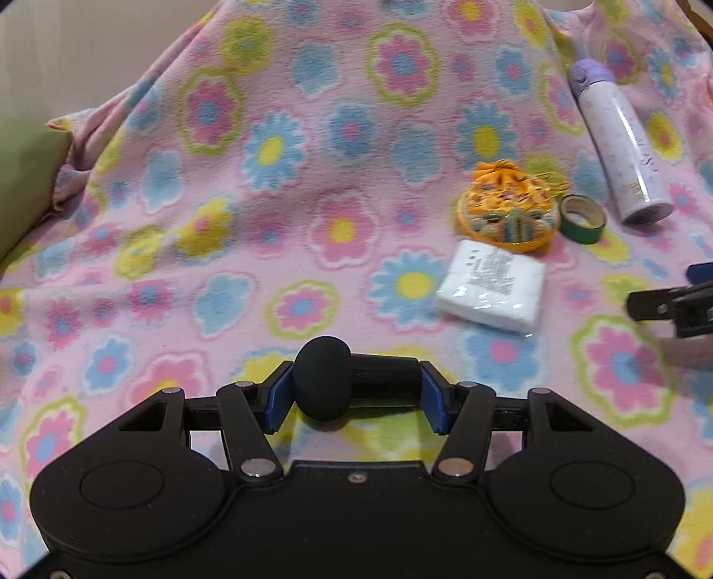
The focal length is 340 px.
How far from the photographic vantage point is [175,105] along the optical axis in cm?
23.8

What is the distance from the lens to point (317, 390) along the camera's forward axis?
125 mm

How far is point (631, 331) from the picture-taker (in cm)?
15.2

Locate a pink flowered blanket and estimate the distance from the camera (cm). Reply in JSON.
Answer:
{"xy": [275, 232], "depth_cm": 26.4}

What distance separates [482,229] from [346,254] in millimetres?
103

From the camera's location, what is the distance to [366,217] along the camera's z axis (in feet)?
0.878

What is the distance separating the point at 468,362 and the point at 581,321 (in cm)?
8.0

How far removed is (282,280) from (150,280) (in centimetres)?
11.7

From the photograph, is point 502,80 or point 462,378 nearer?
point 462,378

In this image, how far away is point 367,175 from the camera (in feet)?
0.869

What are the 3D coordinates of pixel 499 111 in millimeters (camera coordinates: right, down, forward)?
(128, -161, 249)

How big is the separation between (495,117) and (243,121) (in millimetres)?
224

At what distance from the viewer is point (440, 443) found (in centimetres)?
13.2

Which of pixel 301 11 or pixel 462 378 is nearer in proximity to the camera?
pixel 462 378

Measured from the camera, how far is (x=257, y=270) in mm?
247

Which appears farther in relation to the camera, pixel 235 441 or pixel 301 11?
pixel 301 11

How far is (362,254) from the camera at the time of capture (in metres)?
0.253

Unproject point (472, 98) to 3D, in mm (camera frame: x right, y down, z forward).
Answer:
(103, -169, 248)

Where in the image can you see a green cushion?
[24, 178]
